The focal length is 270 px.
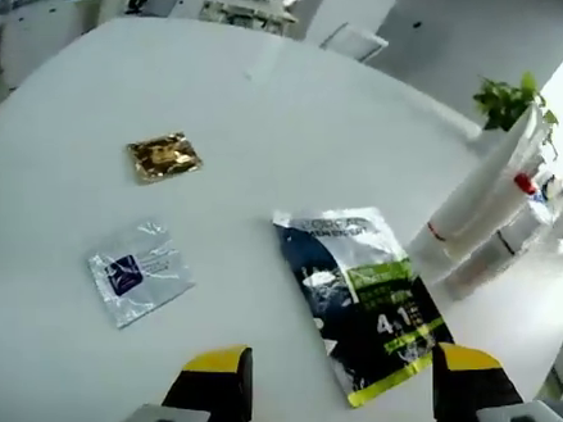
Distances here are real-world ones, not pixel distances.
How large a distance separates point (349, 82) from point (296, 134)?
423 mm

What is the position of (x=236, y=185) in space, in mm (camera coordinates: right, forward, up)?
(-40, 240, 23)

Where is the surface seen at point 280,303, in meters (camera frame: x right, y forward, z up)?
(-0.002, 0.173, -0.061)

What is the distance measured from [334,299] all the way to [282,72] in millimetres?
489

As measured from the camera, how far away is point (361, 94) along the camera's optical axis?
23.94 inches

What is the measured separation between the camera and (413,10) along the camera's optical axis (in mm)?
2253

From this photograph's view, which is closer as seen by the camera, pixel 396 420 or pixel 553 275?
pixel 396 420

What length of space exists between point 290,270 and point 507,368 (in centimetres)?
25.1

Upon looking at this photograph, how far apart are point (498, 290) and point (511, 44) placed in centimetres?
268.1

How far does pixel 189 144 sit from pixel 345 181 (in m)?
0.174

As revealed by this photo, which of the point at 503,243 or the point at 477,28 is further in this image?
the point at 477,28

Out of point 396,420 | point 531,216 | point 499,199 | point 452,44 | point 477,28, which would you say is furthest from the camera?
point 452,44

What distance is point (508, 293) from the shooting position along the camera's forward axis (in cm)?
25.9

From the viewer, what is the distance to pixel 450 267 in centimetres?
24.6

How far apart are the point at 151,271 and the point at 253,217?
0.302 ft

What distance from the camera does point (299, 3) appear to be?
228.9 centimetres

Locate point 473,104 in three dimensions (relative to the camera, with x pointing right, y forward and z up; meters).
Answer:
(1.724, 1.929, 1.058)

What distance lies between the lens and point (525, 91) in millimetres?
620

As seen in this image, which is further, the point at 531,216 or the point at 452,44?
the point at 452,44

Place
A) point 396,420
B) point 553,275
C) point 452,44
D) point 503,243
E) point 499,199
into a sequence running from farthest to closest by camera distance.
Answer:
point 452,44 > point 553,275 > point 499,199 > point 503,243 > point 396,420

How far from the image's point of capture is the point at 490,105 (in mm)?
696

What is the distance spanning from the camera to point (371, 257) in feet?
0.734

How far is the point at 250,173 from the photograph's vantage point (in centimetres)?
25.7
